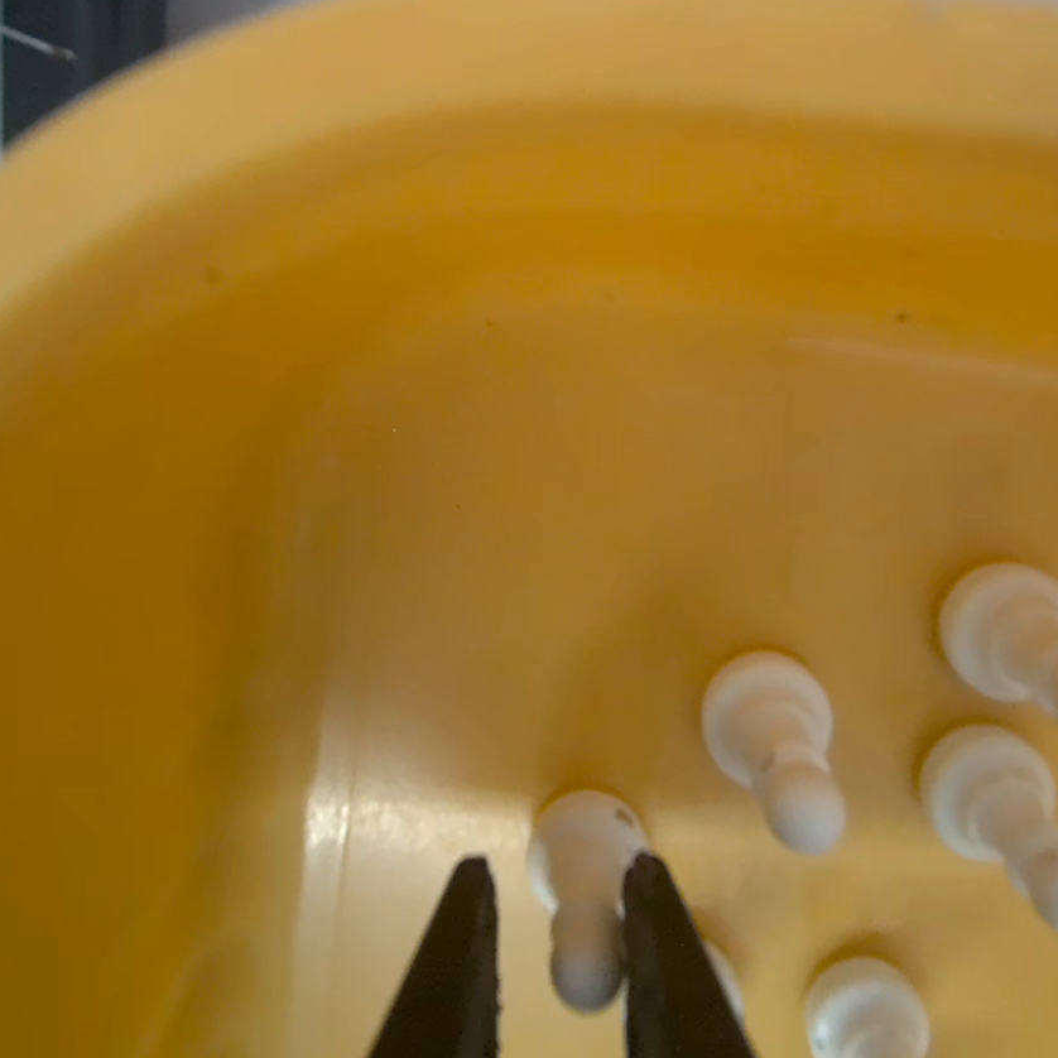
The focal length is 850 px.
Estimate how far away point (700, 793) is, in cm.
11.0
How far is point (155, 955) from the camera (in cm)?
9.4
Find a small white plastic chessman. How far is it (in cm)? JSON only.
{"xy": [1016, 648], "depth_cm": 9.7}
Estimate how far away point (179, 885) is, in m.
0.097
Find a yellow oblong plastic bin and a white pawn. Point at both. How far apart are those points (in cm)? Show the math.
Yellow oblong plastic bin: pixel (528, 338), depth ≈ 10.1 cm
White pawn: pixel (764, 711), depth ≈ 10.1 cm
Offset across the image ≈ 5.0 cm
Depth offset = 10.1 - 10.1 = 0.0 cm
Straight-line distance = √(offset across the image² + depth offset²) = √(5.0² + 0.0²) = 5.0 cm
